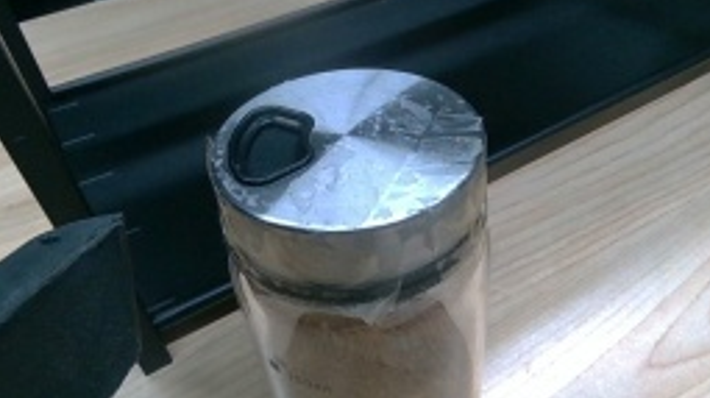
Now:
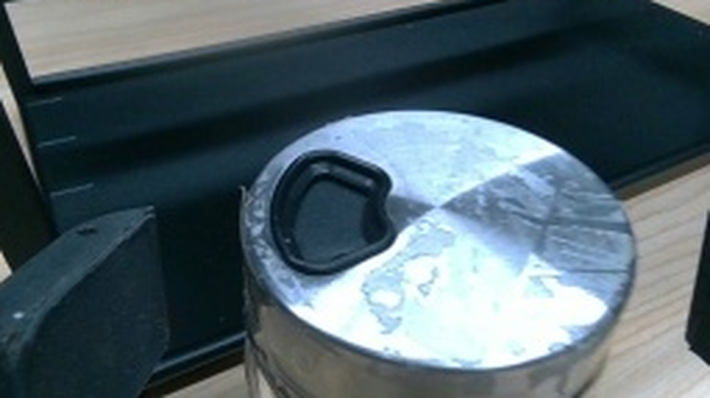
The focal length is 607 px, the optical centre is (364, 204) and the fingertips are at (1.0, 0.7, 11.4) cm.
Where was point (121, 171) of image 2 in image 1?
[136, 158]
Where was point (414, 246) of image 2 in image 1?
[326, 161]
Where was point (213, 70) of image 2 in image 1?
[209, 62]
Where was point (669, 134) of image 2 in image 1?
[619, 74]
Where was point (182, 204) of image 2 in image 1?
[192, 182]
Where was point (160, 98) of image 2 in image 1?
[164, 92]
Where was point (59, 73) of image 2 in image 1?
[74, 81]
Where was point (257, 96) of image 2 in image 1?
[250, 80]
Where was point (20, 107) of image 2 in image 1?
[45, 113]
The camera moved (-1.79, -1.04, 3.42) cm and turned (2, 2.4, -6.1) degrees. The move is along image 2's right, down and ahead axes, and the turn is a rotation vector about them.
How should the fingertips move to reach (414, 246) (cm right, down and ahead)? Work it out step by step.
In image 1: (326, 161)
Lens distortion: small
Without the rotation = (326, 161) rotated by (-2, -2.4, 6.1) degrees = (304, 177)
Parallax in x = 304 − 414 = -110 px
Pixels from centre = 304 − 364 = -60 px
Depth = (focal length × move right − pixels from centre × move ahead) / parallax = (607 × (-1.79) − (-60) × 3.42) / (-110) = (-1086.53 − (-205.2)) / (-110) = -881.33 / (-110) = 8.0 cm
Right of the camera = (x − centre x) × depth / focal length = (414 − 364) × 8.0 / 607 = 0.7 cm
Down from the camera = (y − centre y) × depth / focal length = (246 − 204) × 8.0 / 607 = 0.6 cm
Offset = (right, down, depth) − fingertips = (0.7, 0.6, 8.0) − (1.0, 0.7, 11.4) = (-0.3, -0.1, -3.4) cm
Between the fingers? maybe
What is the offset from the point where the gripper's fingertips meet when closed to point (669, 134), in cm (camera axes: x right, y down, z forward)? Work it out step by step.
In image 1: (619, 74)
Lens distortion: small
Without the rotation = (619, 74) rotated by (-2, -2.4, 6.1) degrees = (599, 124)
Parallax in x = 599 − 669 = -70 px
Pixels from centre = 599 − 364 = 235 px
Depth = (focal length × move right − pixels from centre × move ahead) / parallax = (607 × (-1.79) − 235 × 3.42) / (-70) = (-1086.53 − 803.7) / (-70) = -1890.23 / (-70) = 27.0 cm
Right of the camera = (x − centre x) × depth / focal length = (669 − 364) × 27.0 / 607 = 13.6 cm
Down from the camera = (y − centre y) × depth / focal length = (134 − 204) × 27.0 / 607 = -3.1 cm
Offset = (right, down, depth) − fingertips = (13.6, -3.1, 27.0) − (1.0, 0.7, 11.4) = (12.6, -3.8, 15.6) cm
Between the fingers? no
